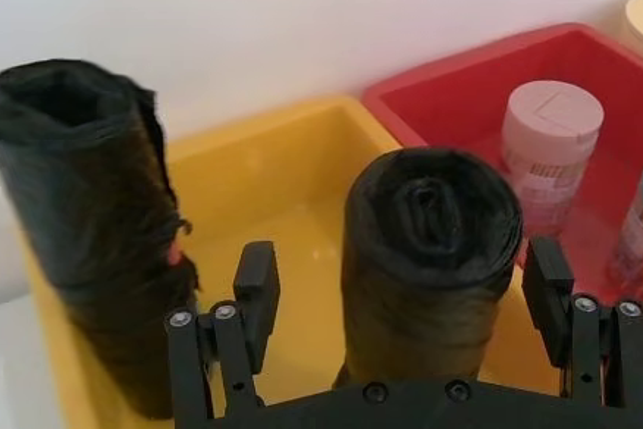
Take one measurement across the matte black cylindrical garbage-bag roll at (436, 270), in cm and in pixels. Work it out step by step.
Real size ≈ 4.0 cm
Endpoints: (342, 265), (510, 275)
Size in the image = √((510 - 342)² + (275 - 265)²) = 168 px
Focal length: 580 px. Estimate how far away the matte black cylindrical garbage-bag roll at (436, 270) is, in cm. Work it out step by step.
Distance = focal length · real size / size in the image = 580 · 4.0 / 168 = 13.8 cm
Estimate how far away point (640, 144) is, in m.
0.383
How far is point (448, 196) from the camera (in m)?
0.143
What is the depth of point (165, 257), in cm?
20.6
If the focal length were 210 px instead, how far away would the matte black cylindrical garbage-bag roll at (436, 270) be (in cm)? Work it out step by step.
Distance = focal length · real size / size in the image = 210 · 4.0 / 168 = 5.0 cm
